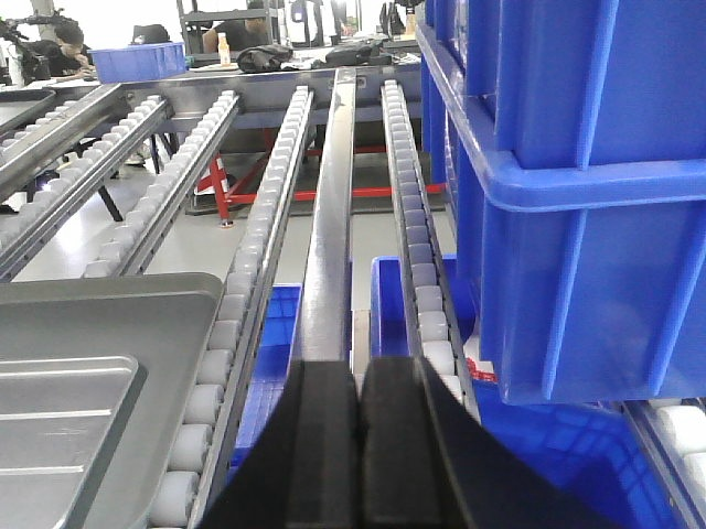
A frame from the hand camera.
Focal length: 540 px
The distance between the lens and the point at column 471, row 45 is 39.2 cm.
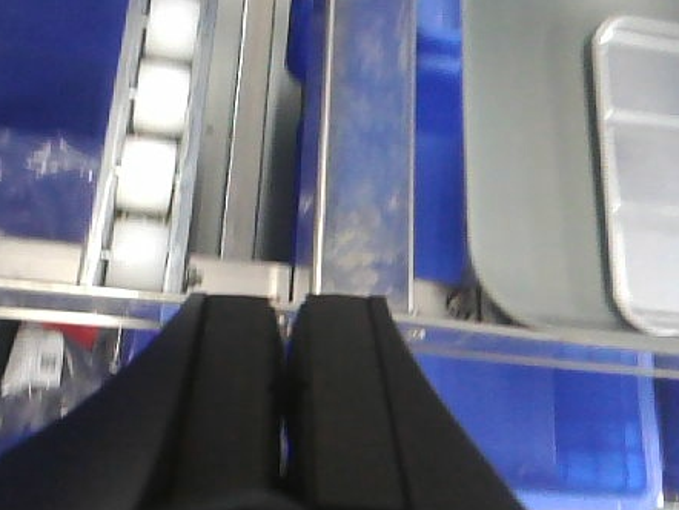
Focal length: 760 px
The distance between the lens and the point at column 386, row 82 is 30.9 cm.
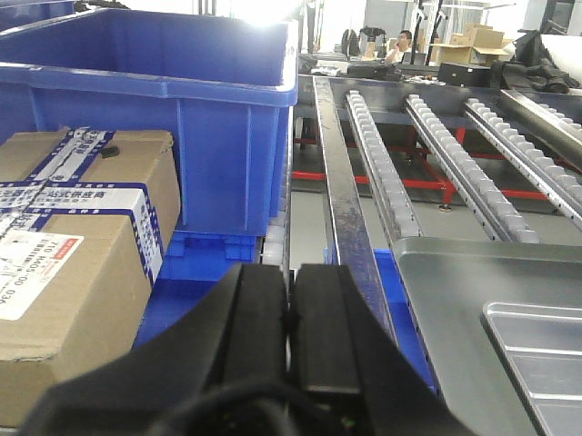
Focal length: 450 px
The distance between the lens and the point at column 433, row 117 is 103.2 cm.
